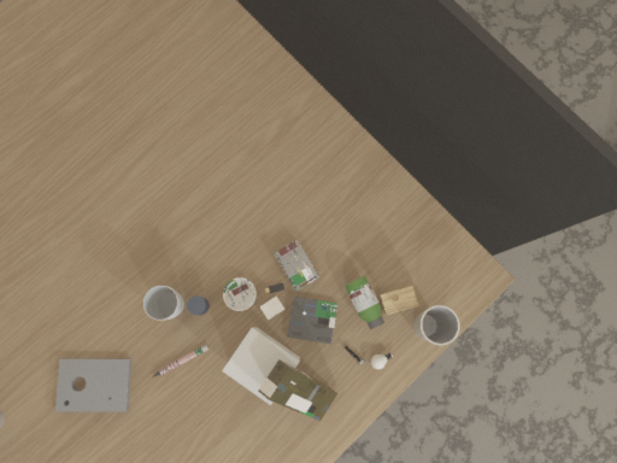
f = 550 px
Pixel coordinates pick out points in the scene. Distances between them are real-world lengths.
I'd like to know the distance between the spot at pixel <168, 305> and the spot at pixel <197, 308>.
7.0cm
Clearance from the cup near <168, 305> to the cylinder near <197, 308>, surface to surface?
0.8cm
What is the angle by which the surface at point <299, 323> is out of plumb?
90°
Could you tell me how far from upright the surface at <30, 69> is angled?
90°
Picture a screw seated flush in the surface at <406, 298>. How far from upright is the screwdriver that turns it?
0°
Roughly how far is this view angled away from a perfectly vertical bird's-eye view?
10°
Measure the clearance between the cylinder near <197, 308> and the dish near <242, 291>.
3.0cm
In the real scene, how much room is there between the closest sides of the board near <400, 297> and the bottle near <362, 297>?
0.9cm
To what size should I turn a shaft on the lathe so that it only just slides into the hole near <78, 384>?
2.6cm
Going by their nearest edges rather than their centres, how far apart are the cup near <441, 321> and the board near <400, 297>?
1.4cm
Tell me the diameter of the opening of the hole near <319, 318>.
3.8cm
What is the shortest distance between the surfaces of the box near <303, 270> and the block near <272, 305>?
3.7cm
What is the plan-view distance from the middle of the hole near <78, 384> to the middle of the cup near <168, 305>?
21.7cm
